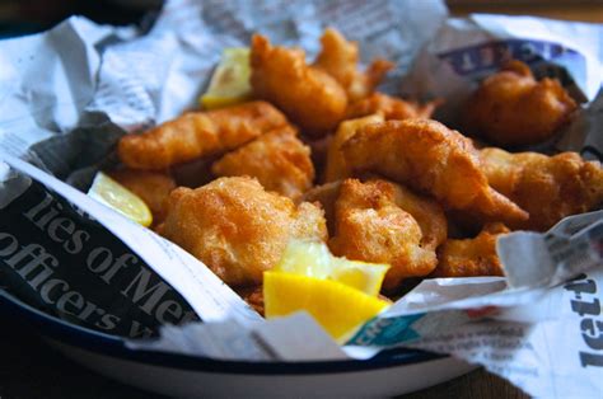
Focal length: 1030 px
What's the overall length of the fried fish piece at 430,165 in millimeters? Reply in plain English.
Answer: Roughly 95mm at its longest.
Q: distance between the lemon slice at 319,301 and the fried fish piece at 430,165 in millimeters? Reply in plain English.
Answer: They're about 124mm apart.
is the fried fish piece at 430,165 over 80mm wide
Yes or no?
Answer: No
